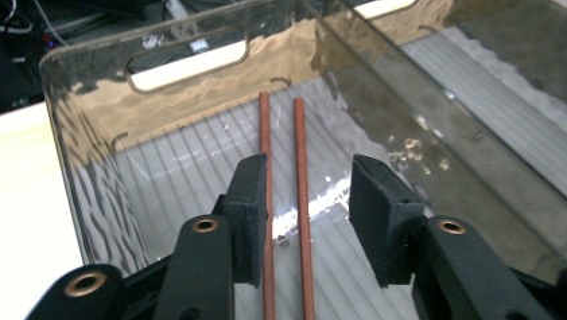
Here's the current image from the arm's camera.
camera depth of the surface at x=54, y=268 - 170 mm
depth to the surface at x=326, y=120 - 225 mm
larger camera distance the surface at x=206, y=75 or the surface at x=22, y=39 - the surface at x=22, y=39
